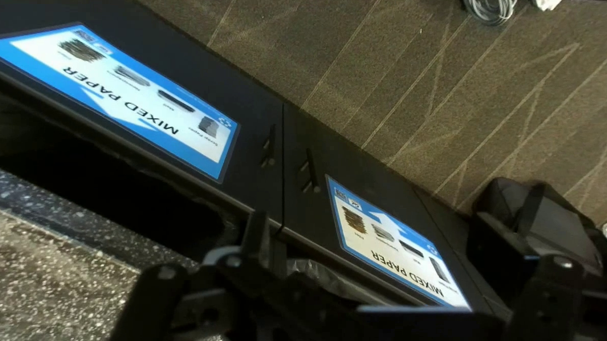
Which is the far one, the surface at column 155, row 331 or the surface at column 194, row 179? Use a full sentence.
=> Comparing the surface at column 194, row 179 and the surface at column 155, row 331, the more distant object is the surface at column 194, row 179.
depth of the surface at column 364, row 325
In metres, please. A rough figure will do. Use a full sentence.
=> The camera sees the surface at column 364, row 325 at a depth of 0.08 m.
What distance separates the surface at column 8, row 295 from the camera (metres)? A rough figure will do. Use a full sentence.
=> The photo places the surface at column 8, row 295 at a depth of 0.27 m.
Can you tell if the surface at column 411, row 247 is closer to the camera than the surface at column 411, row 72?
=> yep
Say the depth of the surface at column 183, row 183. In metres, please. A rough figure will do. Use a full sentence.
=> The surface at column 183, row 183 has a depth from the camera of 0.43 m.
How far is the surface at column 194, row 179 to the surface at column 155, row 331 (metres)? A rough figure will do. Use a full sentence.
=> The straight-line distance between the surface at column 194, row 179 and the surface at column 155, row 331 is 0.36 m.
